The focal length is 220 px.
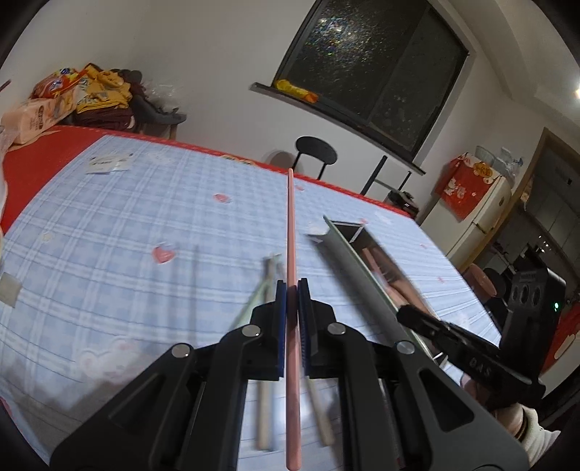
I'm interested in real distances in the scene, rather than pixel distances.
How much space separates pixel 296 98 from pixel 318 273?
1114 mm

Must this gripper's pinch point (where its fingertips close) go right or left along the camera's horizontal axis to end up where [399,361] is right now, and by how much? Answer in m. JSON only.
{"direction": "right", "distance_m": 0.037}

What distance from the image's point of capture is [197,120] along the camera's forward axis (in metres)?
1.025

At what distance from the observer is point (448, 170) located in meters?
1.668

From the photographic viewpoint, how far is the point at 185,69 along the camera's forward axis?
0.822 m

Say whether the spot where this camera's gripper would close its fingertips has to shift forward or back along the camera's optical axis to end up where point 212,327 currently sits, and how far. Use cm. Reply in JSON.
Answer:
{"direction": "forward", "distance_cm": 5.2}

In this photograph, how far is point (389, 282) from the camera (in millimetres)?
348

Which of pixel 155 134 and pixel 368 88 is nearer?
pixel 155 134

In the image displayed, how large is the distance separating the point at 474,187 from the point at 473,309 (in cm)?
155.6

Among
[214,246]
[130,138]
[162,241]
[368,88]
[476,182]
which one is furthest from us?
[476,182]

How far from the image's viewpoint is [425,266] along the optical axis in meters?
0.502

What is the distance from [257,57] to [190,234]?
111.9cm

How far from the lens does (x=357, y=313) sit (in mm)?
276

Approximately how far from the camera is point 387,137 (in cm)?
155.1

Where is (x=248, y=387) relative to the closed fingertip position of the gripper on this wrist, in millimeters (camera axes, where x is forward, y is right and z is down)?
(19, -34, 93)

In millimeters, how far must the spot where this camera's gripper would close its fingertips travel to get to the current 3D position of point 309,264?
190

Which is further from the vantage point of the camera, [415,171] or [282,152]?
[415,171]

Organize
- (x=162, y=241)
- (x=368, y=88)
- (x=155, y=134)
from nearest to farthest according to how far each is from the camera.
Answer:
1. (x=162, y=241)
2. (x=155, y=134)
3. (x=368, y=88)

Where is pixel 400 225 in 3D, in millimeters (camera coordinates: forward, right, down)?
(667, 361, -22)

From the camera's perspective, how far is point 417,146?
165.3 cm

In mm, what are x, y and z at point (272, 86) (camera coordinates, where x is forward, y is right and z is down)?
(1040, -95, -802)

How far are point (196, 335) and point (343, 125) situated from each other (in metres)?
1.412

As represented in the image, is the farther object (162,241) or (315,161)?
(315,161)

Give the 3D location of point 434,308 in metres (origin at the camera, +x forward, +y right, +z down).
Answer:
(0.363, 0.291, 0.154)

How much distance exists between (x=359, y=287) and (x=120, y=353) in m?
0.300

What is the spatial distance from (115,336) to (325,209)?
453mm

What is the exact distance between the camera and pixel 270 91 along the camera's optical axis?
102.0 centimetres
